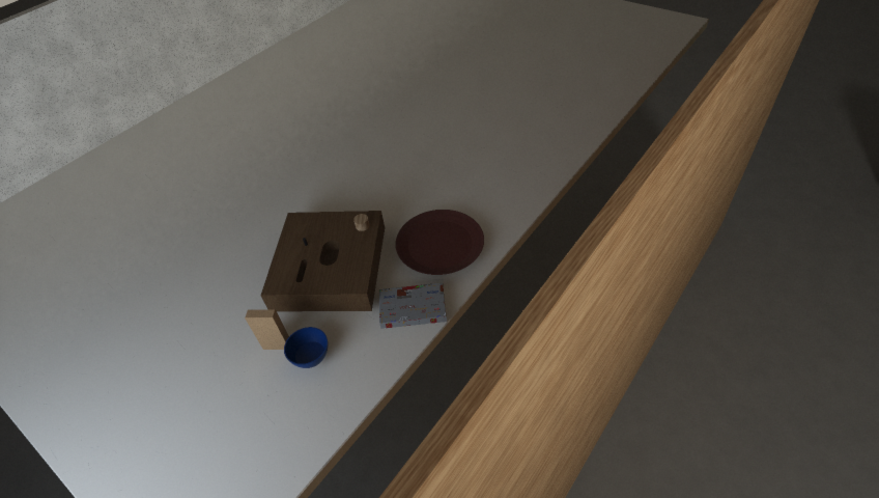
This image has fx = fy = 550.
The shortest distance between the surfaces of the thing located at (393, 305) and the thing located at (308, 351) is 4 inches.
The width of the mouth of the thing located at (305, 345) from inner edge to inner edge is 3 inches.
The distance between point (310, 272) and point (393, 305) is 7 inches.
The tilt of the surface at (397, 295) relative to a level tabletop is 0°.
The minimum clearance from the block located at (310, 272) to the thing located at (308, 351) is 2 inches.
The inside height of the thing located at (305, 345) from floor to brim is 1 inch.
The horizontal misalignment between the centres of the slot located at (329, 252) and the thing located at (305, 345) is 8 inches.
